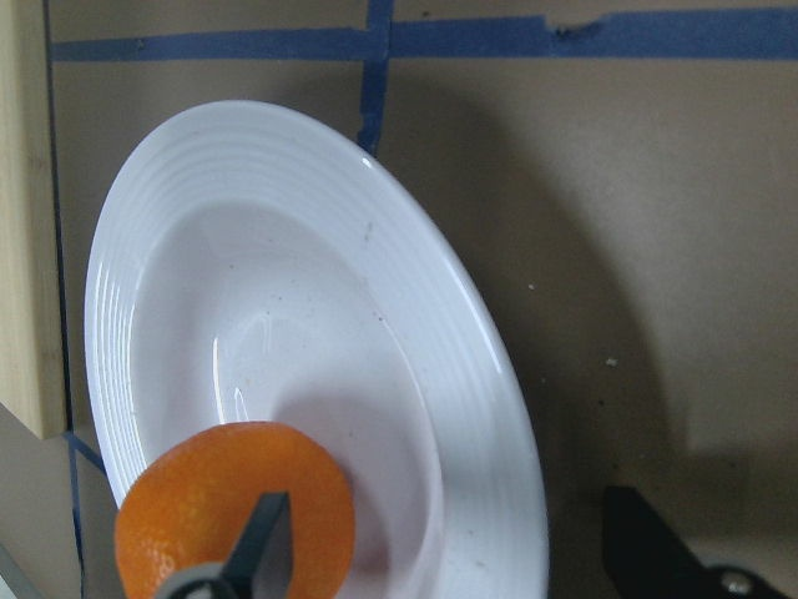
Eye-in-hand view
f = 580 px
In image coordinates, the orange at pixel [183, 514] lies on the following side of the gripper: left.
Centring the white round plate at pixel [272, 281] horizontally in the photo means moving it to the right.
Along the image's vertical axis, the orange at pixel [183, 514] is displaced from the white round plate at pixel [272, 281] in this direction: down.
